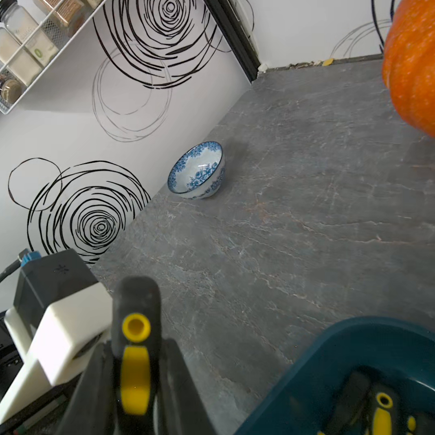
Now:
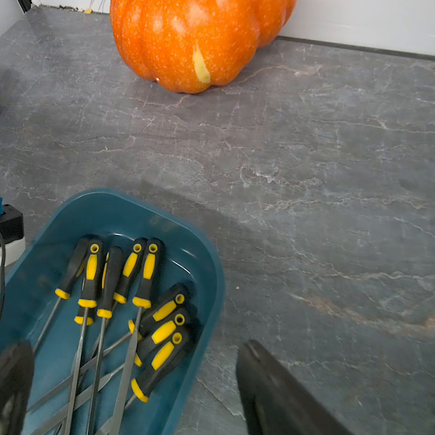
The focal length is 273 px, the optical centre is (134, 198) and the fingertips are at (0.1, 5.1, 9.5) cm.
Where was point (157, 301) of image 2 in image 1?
out of view
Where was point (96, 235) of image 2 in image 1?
[378, 372]
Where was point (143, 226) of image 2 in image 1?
out of view
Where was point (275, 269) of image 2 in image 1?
out of view
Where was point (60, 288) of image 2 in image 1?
[324, 432]
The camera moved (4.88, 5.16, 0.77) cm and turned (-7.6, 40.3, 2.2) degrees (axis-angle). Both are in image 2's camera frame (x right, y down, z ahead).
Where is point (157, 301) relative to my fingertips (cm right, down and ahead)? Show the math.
Same point in image 1: out of view, so can't triangulate
Depth ≈ 24.9 cm
Right of the camera ≈ 2.1 cm
Down from the camera ≈ 8.7 cm
Offset = (right, down, depth) - fingertips = (2.1, 8.7, 24.9) - (0.1, 5.1, 9.5) = (2.0, 3.6, 15.4) cm
Between the fingers? no
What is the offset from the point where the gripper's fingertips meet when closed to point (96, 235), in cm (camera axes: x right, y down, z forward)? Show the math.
Same point in image 1: (378, 372)
Lens distortion: small, but non-square pixels can throw off triangulation
Depth ≈ 30.4 cm
Right of the camera ≈ -4.2 cm
Down from the camera ≈ 3.8 cm
Offset = (right, down, depth) - fingertips = (-4.2, 3.8, 30.4) - (0.1, 5.1, 9.5) = (-4.3, -1.3, 20.9) cm
Between the fingers? no
